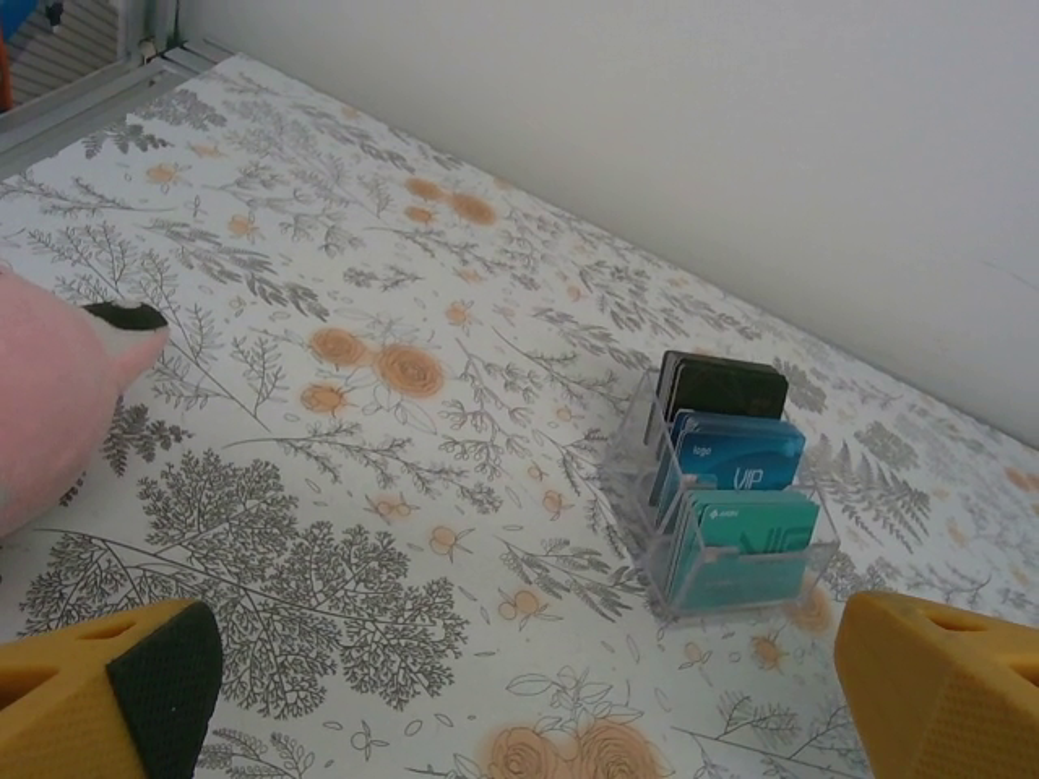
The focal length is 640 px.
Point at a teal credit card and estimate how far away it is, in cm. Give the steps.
Position in the image: (755, 523)
Opposite edges: (741, 490), (741, 604)
Apparent size = 604 - 490 = 114 px
True size: about 5.9 cm
Distance = focal length * true size / apparent size = 640 * 5.9 / 114 = 33.1 cm
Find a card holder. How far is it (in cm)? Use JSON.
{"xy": [723, 576], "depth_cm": 31.3}
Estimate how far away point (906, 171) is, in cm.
57.3
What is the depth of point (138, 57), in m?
0.509
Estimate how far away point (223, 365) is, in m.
0.308
